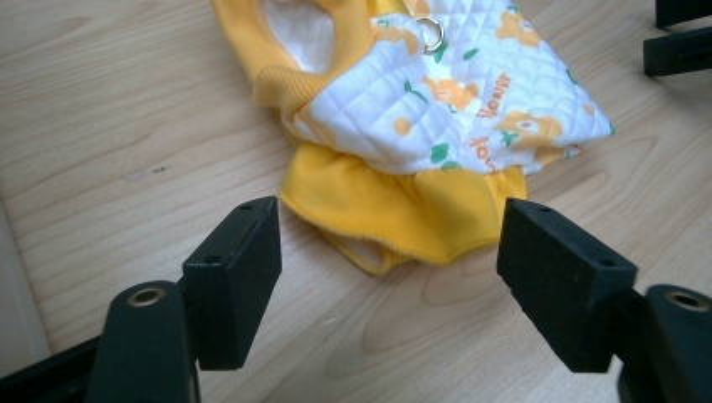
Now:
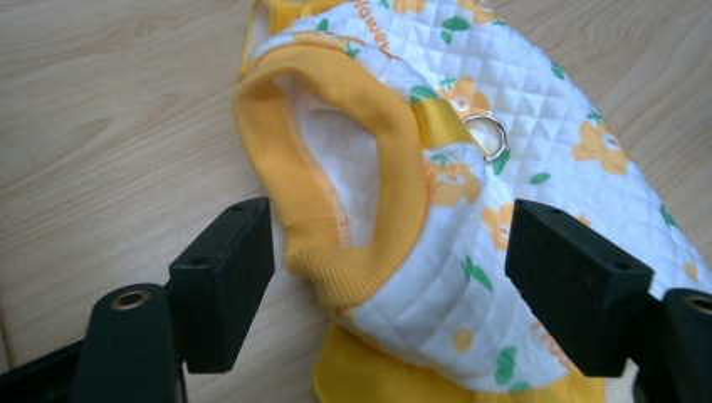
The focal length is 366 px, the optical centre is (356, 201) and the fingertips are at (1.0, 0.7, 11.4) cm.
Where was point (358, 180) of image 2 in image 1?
[317, 56]
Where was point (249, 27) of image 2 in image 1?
out of view
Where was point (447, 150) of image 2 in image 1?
[390, 17]
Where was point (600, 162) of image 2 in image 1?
[518, 39]
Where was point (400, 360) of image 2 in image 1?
[352, 153]
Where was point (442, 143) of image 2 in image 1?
[386, 11]
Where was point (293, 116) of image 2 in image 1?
[261, 9]
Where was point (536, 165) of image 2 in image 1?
[467, 45]
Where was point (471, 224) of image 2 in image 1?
[411, 66]
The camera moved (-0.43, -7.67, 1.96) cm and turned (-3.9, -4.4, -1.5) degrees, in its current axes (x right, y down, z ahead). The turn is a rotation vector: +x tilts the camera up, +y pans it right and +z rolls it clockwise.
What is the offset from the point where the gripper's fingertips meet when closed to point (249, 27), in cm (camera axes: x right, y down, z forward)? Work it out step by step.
Same point in image 1: out of view, so can't triangulate
Depth by eye: about 20.7 cm
Right of the camera = (x - centre x) * depth / focal length = (249 - 356) * 20.7 / 366 = -6.1 cm
Down from the camera = (y - centre y) * depth / focal length = (27 - 201) * 20.7 / 366 = -9.8 cm
Offset = (right, down, depth) - fingertips = (-6.1, -9.8, 20.7) - (1.0, 0.7, 11.4) = (-7.1, -10.5, 9.3) cm
Between the fingers? no
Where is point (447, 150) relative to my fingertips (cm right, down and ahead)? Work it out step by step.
Same point in image 1: (390, 17)
Lens distortion: small
Without the rotation = (390, 17) rotated by (3.9, 4.4, 1.5) degrees = (426, -16)
Disparity in y = -16 - 150 = -166 px
Pixels from centre = -16 - 201 = -217 px
Depth = (focal length * move down - pixels from centre * move ahead) / disparity = (366 * (-7.67) - (-217) * 1.96) / (-166) = (-2807.22 - (-425.32)) / (-166) = -2381.9 / (-166) = 14.3 cm
Right of the camera = (x - centre x) * depth / focal length = (447 - 356) * 14.3 / 366 = 3.6 cm
Down from the camera = (y - centre y) * depth / focal length = (150 - 201) * 14.3 / 366 = -2.0 cm
Offset = (right, down, depth) - fingertips = (3.6, -2.0, 14.3) - (1.0, 0.7, 11.4) = (2.6, -2.7, 2.9) cm
Between the fingers? no
